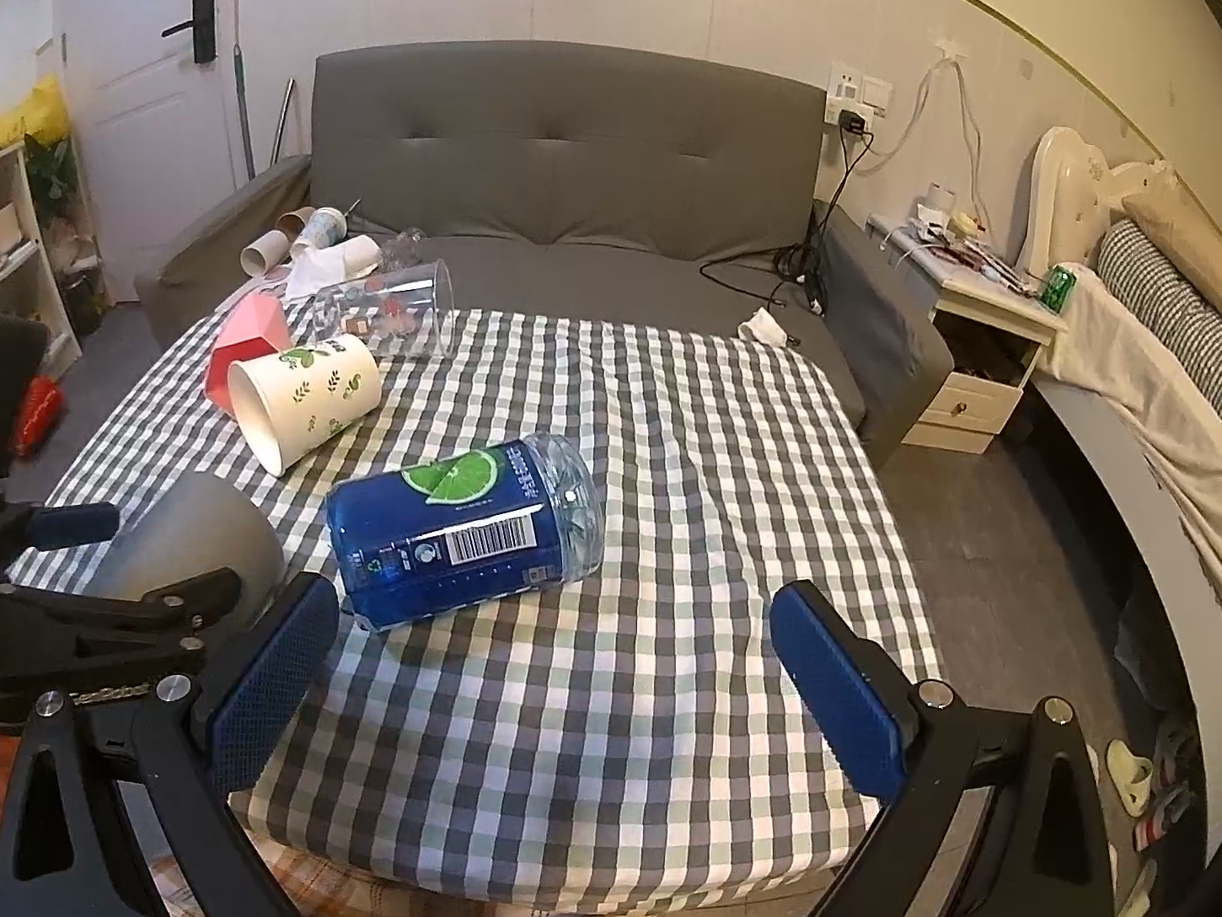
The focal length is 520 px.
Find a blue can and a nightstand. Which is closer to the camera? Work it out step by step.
Blue can: at (474, 526), depth ~ 19.6 cm
Nightstand: at (980, 393), depth ~ 98.4 cm
Depths: 19.6 < 98.4
Answer: blue can
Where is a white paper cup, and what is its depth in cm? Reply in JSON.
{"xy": [297, 397], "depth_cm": 26.0}
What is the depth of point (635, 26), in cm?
88.0
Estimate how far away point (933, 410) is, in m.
1.04
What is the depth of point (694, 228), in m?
1.04
